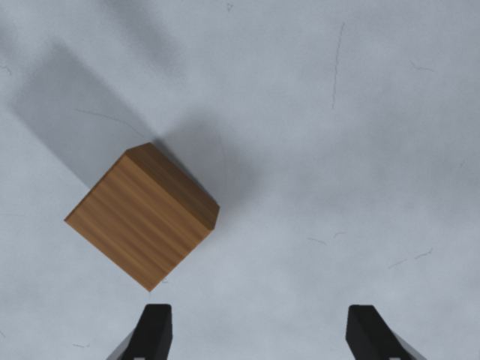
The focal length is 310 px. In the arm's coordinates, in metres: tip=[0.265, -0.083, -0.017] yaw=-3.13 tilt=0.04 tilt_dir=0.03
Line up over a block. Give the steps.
Block: pixel (145, 215)
Going straight down, the gripper lands at: (254, 241)
Gap right in the image: about -0.050 m
Gap up in the image: about 0.028 m
Image right, in the arm's axes = (cos(yaw), sin(yaw)) = (cos(-3.13), sin(-3.13)) = (-1.000, -0.012)
Image up, in the arm's axes = (-sin(yaw), cos(yaw)) = (0.012, -1.000)
Move = gap right * image right + gap up * image up = -0.050 * (-1.000, -0.012) + 0.028 * (0.012, -1.000) = (0.050, -0.027) m
New position = tip + move = (0.265, -0.083) + (0.050, -0.027) = (0.315, -0.110) m
Length of the move = sqrt(0.050^2 + (-0.027)^2) = 0.057 m
Lined up already (within 0.02 m)? 0.057 >= 0.02, so no
